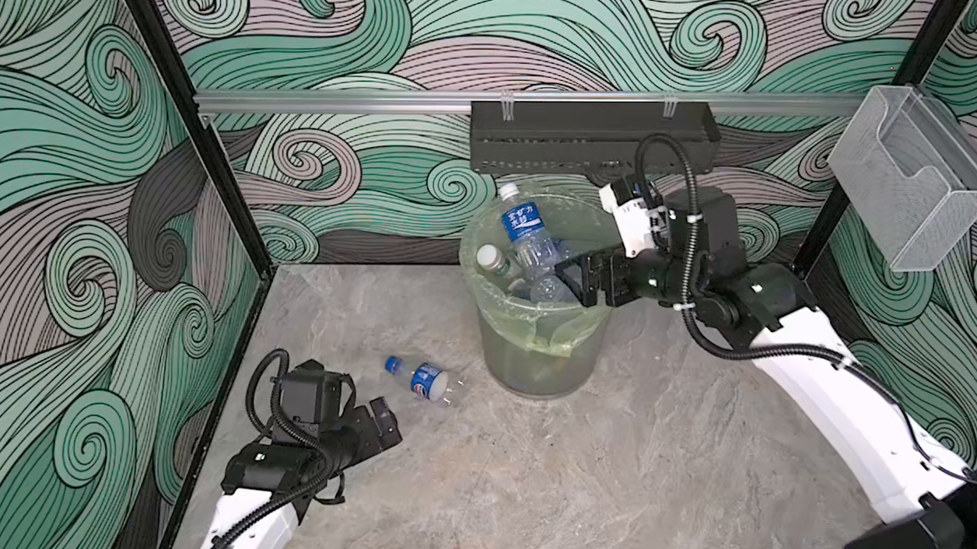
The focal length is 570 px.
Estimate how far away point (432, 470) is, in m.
0.945
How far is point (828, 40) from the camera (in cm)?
90.5
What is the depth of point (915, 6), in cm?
85.8
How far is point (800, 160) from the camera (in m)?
1.077
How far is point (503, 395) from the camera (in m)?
1.025
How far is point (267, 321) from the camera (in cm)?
114.2
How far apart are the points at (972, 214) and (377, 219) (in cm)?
101.3
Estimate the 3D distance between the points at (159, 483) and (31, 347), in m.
0.340
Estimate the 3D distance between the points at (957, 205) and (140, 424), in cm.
120.9
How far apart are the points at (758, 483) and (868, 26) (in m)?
0.747
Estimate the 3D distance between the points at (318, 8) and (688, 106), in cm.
61.4
